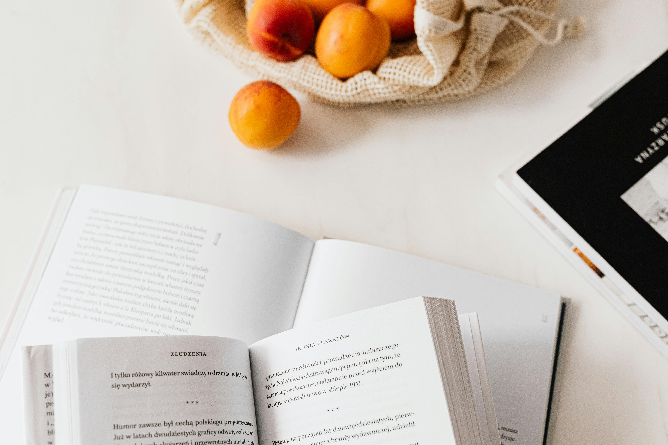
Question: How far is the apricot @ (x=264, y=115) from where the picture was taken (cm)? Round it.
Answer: roughly 40 cm

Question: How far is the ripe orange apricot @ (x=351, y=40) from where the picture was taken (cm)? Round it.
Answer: roughly 40 cm

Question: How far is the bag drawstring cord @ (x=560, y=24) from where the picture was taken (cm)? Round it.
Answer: roughly 44 cm

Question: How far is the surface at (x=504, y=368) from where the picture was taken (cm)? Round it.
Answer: roughly 36 cm

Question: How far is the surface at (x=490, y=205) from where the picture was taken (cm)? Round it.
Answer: roughly 42 cm

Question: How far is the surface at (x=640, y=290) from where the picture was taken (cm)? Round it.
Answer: roughly 37 cm

